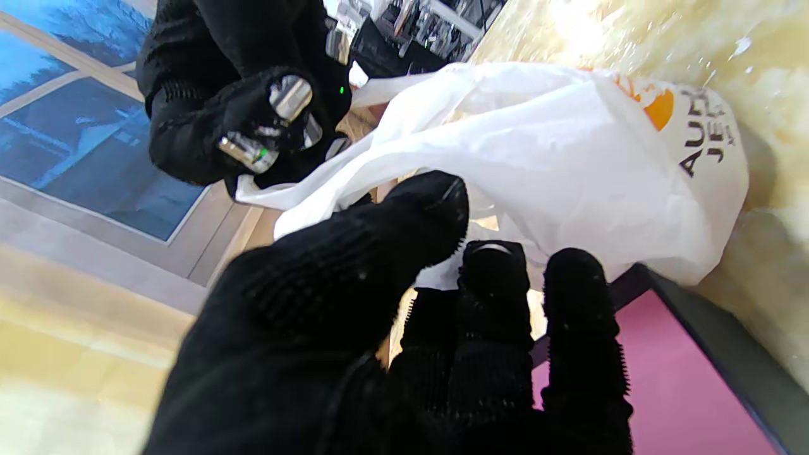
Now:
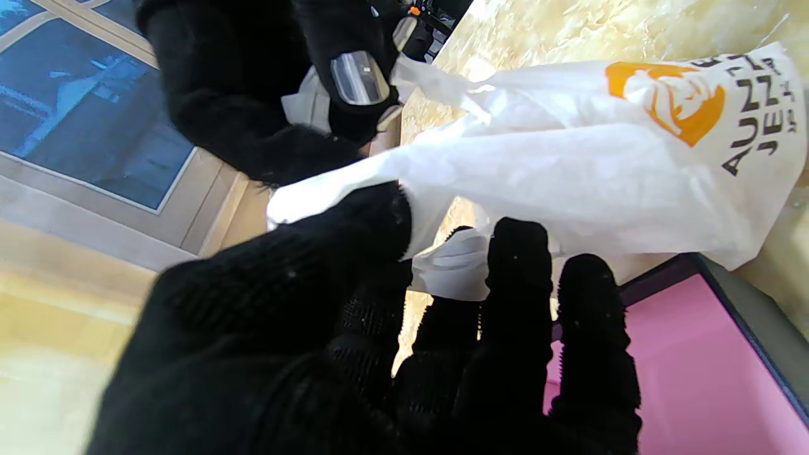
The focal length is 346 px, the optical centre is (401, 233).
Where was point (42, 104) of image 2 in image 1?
[64, 144]
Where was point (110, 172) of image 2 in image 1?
[121, 208]
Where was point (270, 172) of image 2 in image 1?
moved
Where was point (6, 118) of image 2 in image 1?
[30, 156]
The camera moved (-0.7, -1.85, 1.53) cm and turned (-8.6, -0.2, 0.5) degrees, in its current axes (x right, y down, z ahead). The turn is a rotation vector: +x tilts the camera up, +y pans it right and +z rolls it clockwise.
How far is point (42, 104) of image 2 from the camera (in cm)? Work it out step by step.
Same point in image 1: (64, 144)
Lens distortion: too large to triangulate
Depth by eye ~ 34.2 cm
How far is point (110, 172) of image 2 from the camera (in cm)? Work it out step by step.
Same point in image 1: (121, 208)
Lens distortion: small
Corrected for the turn = (121, 208) rotated by (8.6, 0.2, -0.5) degrees = (116, 157)
Disparity in y = 157 - 172 = -15 px
Pixels from centre = 157 - 233 = -76 px
Depth = (focal length * move down - pixels from centre * move ahead) / disparity = (346 * (-1.85) - (-76) * 1.53) / (-15) = (-640.1 - (-116.28)) / (-15) = -523.82 / (-15) = 34.9 cm
